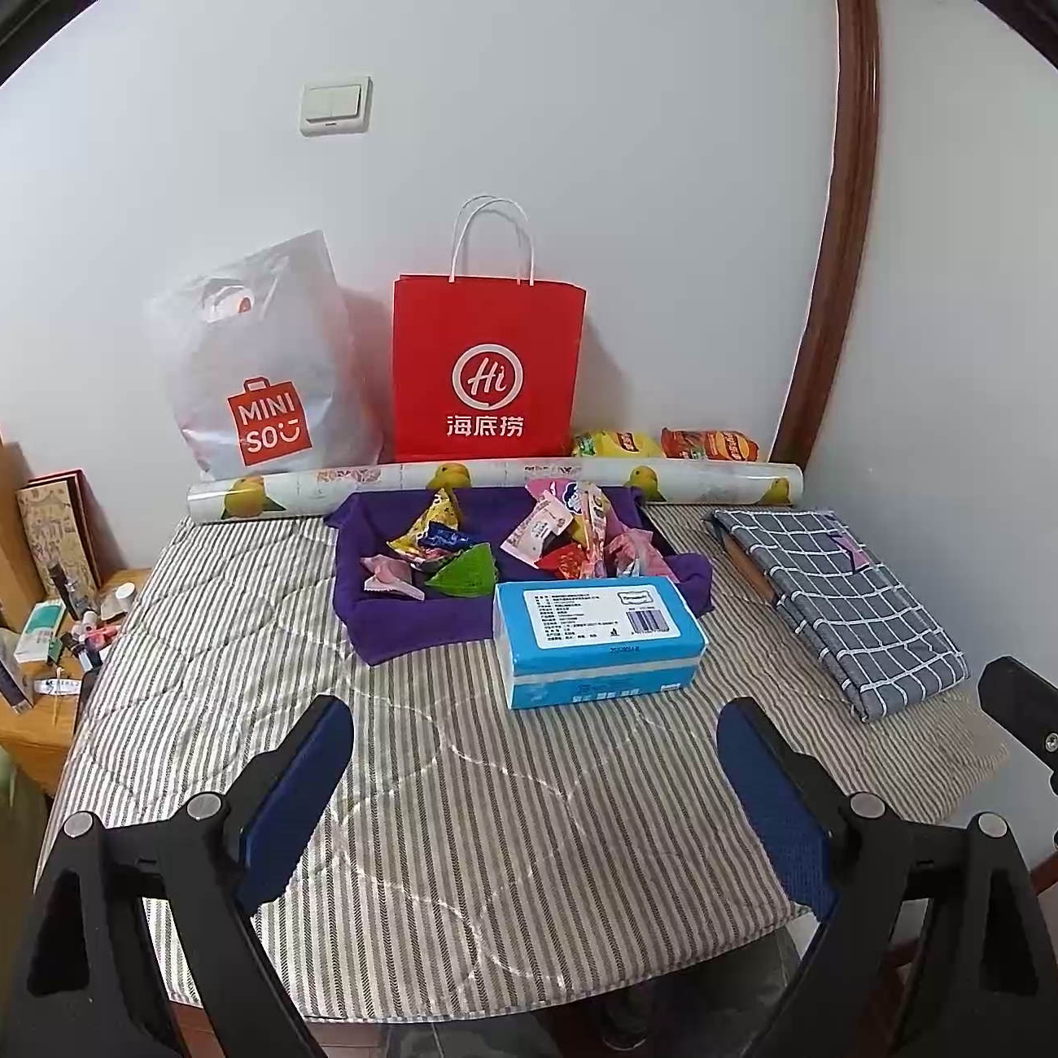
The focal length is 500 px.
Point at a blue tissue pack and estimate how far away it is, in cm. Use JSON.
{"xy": [599, 644], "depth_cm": 36.1}
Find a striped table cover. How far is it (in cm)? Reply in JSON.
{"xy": [463, 815], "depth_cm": 29.6}
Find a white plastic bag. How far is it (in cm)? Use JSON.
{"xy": [260, 375], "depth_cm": 47.0}
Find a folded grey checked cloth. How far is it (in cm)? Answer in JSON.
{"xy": [845, 603], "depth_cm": 49.5}
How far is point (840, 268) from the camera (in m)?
0.629
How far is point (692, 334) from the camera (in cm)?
71.2
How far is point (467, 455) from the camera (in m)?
0.633
